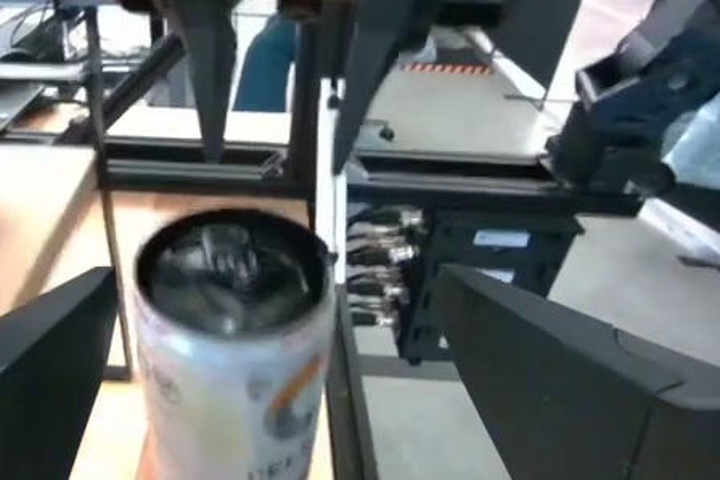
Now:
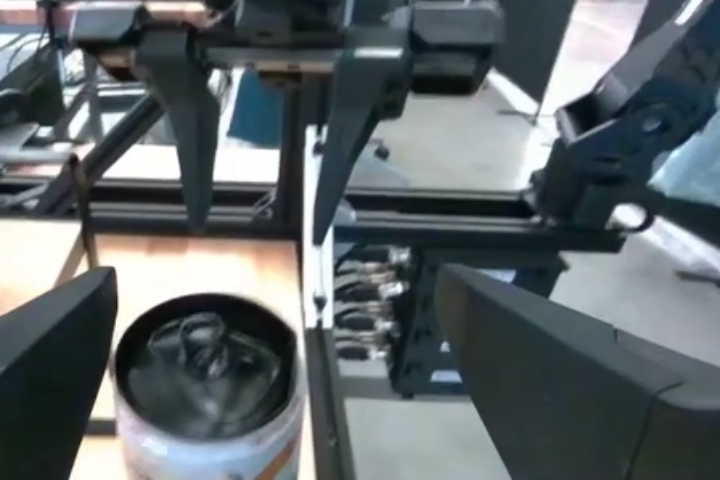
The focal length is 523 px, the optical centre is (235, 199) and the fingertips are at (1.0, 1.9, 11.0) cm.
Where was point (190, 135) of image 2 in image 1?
[208, 61]
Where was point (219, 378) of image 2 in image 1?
[246, 283]
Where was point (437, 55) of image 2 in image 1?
out of view
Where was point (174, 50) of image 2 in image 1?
out of view
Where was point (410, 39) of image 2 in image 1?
out of view
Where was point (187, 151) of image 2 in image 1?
[204, 75]
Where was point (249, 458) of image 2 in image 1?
[276, 363]
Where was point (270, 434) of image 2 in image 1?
[298, 342]
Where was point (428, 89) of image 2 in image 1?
[456, 17]
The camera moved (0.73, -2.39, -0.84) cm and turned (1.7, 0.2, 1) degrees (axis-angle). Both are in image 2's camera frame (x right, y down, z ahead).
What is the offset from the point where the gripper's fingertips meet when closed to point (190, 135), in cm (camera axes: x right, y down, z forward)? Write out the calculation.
Match in image 1: (208, 61)
Lens distortion: small
Corrected for the turn = (208, 61) rotated by (-1.7, -0.2, -1) degrees = (204, 78)
Disparity in y = 78 − 135 = -57 px
Pixels from centre = 78 − 199 = -121 px
Depth = (focal length × move down − pixels from centre × move ahead) ÷ disparity = (523 × (-2.39) − (-121) × (-0.84)) ÷ (-57) = (-1249.97 − 101.64) ÷ (-57) = -1351.61 ÷ (-57) = 23.7 cm
Right of the camera = (x − centre x) × depth ÷ focal length = (190 − 235) × 23.7 ÷ 523 = -2.0 cm
Down from the camera = (y − centre y) × depth ÷ focal length = (135 − 199) × 23.7 ÷ 523 = -2.9 cm
From the fingertips = (right, down, depth) − fingertips = (-2.0, -2.9, 23.7) − (1.0, 1.9, 11.0) = (-3.0, -4.8, 12.7) cm
Between the fingers? no
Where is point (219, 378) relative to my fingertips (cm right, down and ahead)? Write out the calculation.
Match in image 1: (246, 283)
Lens distortion: small
Corrected for the turn = (246, 283) rotated by (-1.7, -0.2, -1) degrees = (246, 299)
Disparity in y = 299 − 378 = -79 px
Pixels from centre = 299 − 199 = 100 px
Depth = (focal length × move down − pixels from centre × move ahead) ÷ disparity = (523 × (-2.39) − 100 × (-0.84)) ÷ (-79) = (-1249.97 − (-84)) ÷ (-79) = -1165.97 ÷ (-79) = 14.8 cm
Right of the camera = (x − centre x) × depth ÷ focal length = (219 − 235) × 14.8 ÷ 523 = -0.5 cm
Down from the camera = (y − centre y) × depth ÷ focal length = (378 − 199) × 14.8 ÷ 523 = 5.1 cm
From the fingertips = (right, down, depth) − fingertips = (-0.5, 5.1, 14.8) − (1.0, 1.9, 11.0) = (-1.5, 3.2, 3.8) cm
Between the fingers? no
